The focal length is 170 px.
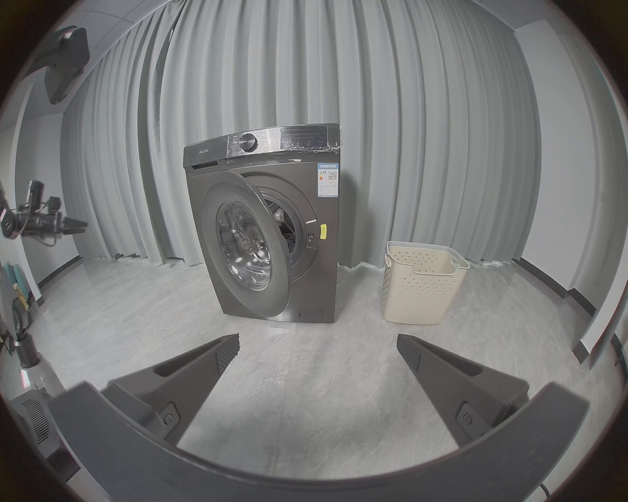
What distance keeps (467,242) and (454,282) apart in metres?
0.933

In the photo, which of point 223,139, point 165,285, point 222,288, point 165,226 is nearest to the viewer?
point 223,139

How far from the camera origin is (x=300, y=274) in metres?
0.690

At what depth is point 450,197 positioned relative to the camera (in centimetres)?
105.4

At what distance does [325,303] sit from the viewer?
2.448 ft

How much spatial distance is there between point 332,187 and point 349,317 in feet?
2.168

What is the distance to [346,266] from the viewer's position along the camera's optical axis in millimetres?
1340

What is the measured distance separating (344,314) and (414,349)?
0.855 m

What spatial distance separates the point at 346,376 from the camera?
55.7 centimetres

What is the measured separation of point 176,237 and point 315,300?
1.412m

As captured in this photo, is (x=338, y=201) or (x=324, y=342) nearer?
(x=338, y=201)

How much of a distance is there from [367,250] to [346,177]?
58.5 cm

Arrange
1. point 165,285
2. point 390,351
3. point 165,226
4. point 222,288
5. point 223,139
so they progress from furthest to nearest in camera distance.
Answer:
1. point 165,226
2. point 165,285
3. point 222,288
4. point 390,351
5. point 223,139

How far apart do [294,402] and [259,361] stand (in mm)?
228

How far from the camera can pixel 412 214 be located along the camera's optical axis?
1.127 m

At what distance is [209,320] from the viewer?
2.657ft

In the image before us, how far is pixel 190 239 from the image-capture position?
1287 mm

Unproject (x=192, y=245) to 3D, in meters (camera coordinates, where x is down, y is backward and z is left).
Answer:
(-0.044, -1.316, 1.086)

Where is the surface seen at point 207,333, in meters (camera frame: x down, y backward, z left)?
(0.426, -0.725, 0.545)

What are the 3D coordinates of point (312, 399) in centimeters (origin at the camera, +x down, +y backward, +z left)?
(52.7, -48.0, 0.7)

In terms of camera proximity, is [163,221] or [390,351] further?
[163,221]

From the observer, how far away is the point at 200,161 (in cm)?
51.1

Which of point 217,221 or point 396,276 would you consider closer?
point 217,221
